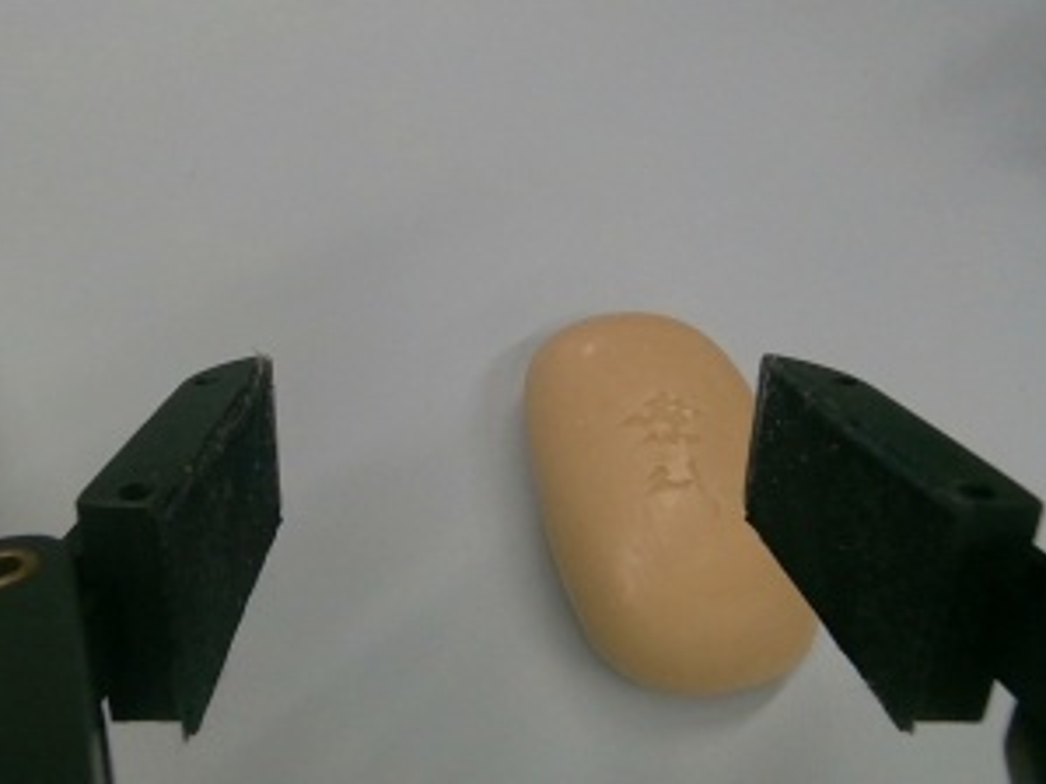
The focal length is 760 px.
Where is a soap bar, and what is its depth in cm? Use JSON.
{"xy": [694, 614], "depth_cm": 15.0}
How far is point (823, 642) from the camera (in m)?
0.169
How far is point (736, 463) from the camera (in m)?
0.165
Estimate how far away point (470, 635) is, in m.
0.169
